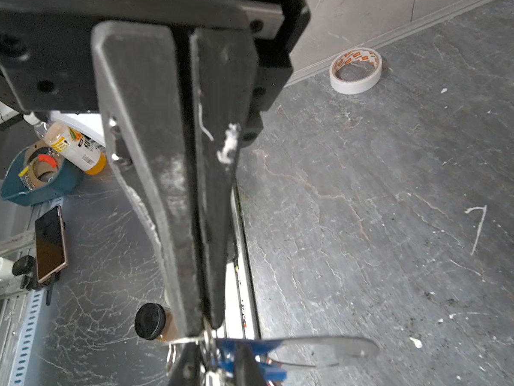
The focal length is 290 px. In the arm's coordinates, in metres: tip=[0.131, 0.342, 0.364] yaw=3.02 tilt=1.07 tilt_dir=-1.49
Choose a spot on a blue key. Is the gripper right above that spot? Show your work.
Blue key: at (257, 346)
Where the gripper would land: (213, 355)
Offset right in the picture ≈ 0.015 m
Offset up in the picture ≈ 0.002 m
Picture right, in the arm's axes = (cos(yaw), sin(yaw)) = (cos(3.02), sin(3.02)) = (-0.993, 0.121)
Picture up, in the arm's axes = (-sin(yaw), cos(yaw)) = (-0.121, -0.993)
Move = offset right × picture right + offset up × picture up = 0.015 × (-0.993, 0.121) + 0.002 × (-0.121, -0.993) = (-0.015, 0.000) m
Target = tip + move = (0.131, 0.342) + (-0.015, 0.000) = (0.116, 0.342) m
Length of the move = √((-0.015)² + 0.000²) = 0.015 m
Lined up (within 0.02 m)? 0.015 < 0.02, so yes
